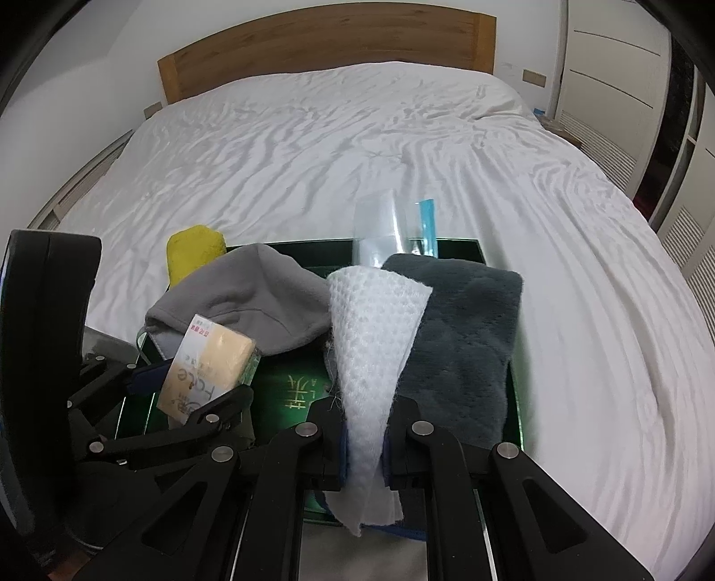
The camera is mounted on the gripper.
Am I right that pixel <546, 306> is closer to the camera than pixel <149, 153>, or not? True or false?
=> True
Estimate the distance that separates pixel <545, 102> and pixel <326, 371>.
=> 195.5 centimeters
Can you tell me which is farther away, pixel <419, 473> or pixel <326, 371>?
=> Pixel <326, 371>
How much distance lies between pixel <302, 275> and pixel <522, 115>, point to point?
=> 95.4 centimeters
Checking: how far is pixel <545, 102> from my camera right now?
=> 107.9 centimeters
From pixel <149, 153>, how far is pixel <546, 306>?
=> 104.2 centimeters
